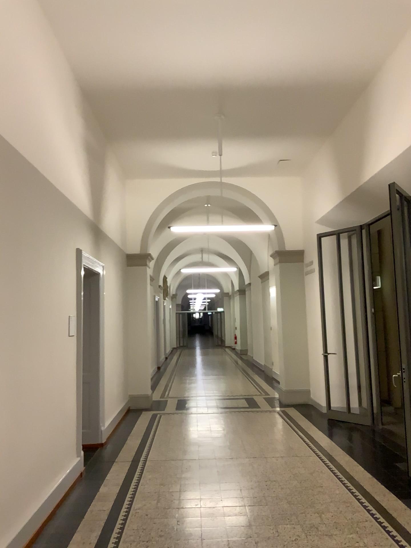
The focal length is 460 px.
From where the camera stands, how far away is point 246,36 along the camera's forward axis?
4.72m

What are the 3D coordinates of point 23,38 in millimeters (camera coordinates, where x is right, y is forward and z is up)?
(-1449, 3645, 1838)

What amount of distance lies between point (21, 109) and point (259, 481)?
13.1 feet

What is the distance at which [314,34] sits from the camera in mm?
4664

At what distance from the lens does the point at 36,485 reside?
3660mm

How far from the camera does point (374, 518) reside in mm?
3705

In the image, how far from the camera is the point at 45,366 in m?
3.94

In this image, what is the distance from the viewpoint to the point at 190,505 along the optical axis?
4023mm

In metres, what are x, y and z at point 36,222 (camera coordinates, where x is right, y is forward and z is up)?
(-1.42, 3.84, 0.38)

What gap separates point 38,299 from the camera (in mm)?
3820

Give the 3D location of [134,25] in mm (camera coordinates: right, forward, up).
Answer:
(-678, 4426, 2356)

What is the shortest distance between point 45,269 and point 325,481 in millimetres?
3369

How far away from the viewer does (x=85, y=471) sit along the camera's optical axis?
192 inches

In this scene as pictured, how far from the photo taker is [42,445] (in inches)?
151
